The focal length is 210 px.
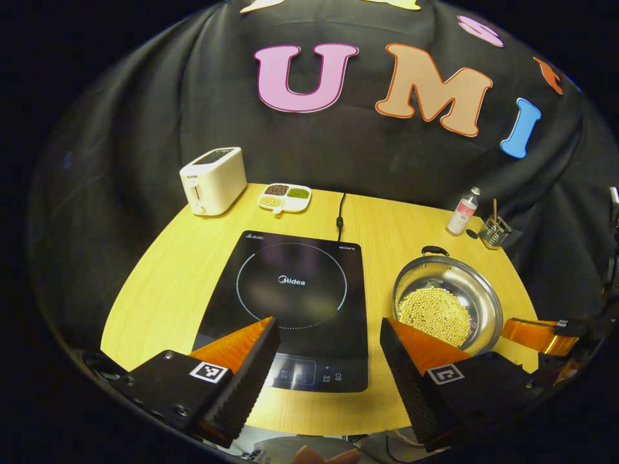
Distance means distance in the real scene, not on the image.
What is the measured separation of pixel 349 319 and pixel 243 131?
0.657m

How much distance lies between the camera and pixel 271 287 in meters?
0.337

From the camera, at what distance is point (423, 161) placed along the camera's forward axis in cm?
56.3

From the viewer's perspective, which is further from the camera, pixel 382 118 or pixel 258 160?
pixel 258 160

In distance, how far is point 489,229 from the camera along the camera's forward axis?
1.685 feet

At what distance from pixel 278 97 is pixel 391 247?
585 millimetres

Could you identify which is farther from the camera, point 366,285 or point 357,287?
point 366,285

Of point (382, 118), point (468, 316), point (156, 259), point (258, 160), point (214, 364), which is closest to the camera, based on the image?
point (214, 364)

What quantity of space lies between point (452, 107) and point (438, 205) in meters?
0.441

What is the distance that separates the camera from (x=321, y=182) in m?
0.703

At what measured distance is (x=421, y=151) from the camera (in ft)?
1.761

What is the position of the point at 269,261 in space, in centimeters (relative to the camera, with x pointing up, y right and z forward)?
(-6.4, -7.7, 38.1)

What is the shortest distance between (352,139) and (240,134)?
361mm

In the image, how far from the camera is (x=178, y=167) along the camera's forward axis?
62.1 centimetres

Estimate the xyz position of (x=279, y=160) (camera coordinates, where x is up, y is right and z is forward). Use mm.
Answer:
(272, -104, 649)

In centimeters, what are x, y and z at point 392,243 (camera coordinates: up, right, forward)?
(-3.4, 22.2, 52.1)

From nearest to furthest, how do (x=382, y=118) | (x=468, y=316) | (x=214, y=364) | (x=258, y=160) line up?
(x=214, y=364) < (x=468, y=316) < (x=382, y=118) < (x=258, y=160)

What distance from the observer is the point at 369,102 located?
17.66 inches

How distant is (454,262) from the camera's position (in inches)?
14.62

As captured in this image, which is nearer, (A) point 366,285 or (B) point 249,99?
(A) point 366,285

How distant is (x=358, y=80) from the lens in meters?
0.406

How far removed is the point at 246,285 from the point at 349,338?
0.644 ft

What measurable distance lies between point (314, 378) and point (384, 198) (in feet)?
2.223
